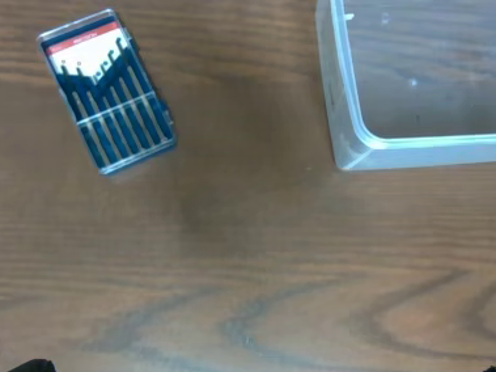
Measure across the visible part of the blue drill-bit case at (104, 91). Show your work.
True span ≈ 7.0 cm
Endpoints: (70, 108), (145, 72)
Apparent span = √((145 - 70)² + (108 - 72)²) = 83 px
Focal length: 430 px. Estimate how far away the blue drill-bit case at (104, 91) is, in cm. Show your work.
Depth = focal length · true span / apparent span = 430 · 7.0 / 83 = 36.3 cm
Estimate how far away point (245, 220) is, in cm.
36.2
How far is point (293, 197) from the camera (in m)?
0.370
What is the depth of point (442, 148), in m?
0.305
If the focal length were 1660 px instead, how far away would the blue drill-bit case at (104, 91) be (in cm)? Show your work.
Depth = focal length · true span / apparent span = 1660 · 7.0 / 83 = 140.0 cm
